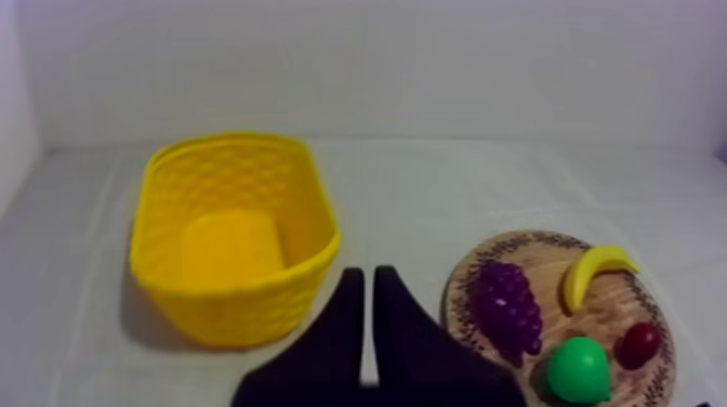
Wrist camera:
which farther pixel <703, 362> vs pixel <513, 209>:
pixel <513, 209>
nearer of pixel <371, 238> and pixel <348, 27>:
pixel <371, 238>
distance camera to pixel <625, 349> (mm):
414
pixel <296, 173> depth value (mm):
510
pixel <513, 209> ↔ pixel <43, 62> distance (mm):
857
real distance pixel <703, 362> to pixel <296, 173> (mm):
600
depth to pixel <43, 62> (mm):
549
